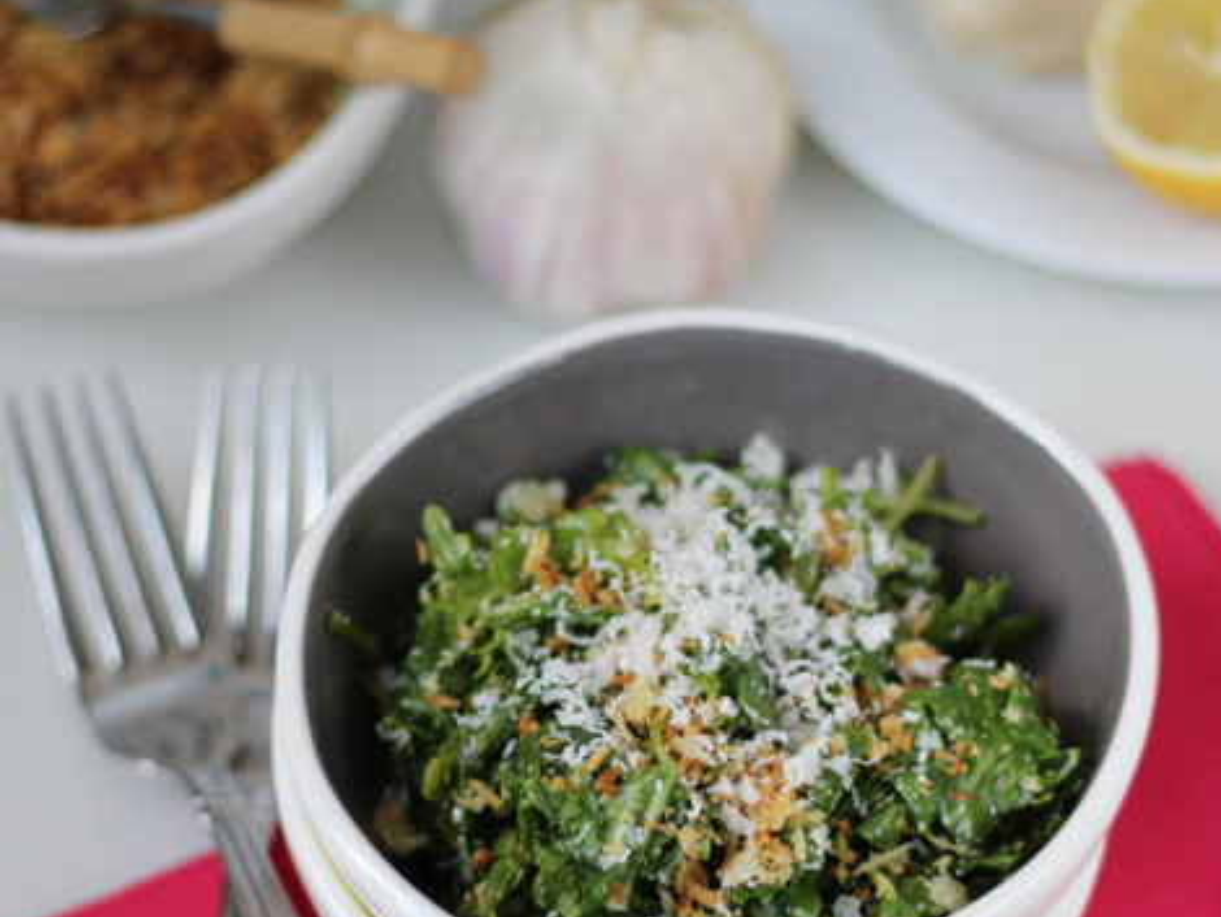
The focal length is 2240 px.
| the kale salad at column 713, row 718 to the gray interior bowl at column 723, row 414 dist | 6.0 cm |
